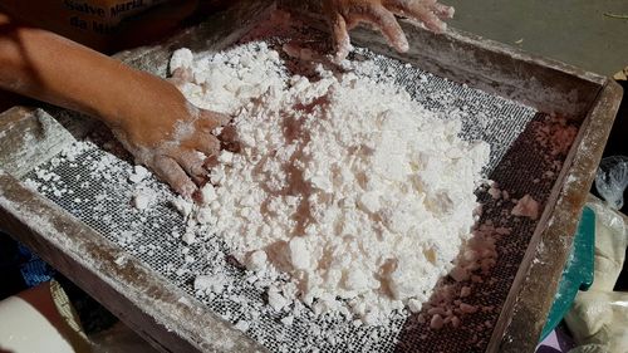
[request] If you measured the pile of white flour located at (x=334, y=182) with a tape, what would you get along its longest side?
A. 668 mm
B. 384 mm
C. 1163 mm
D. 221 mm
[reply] B
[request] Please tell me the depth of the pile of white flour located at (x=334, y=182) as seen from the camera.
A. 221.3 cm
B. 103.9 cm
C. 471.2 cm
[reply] B
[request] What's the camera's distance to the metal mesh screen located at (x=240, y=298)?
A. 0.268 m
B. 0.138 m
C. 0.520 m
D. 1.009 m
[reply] D
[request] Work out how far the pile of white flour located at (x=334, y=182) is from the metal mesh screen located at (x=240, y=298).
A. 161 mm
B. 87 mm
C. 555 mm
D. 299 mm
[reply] A
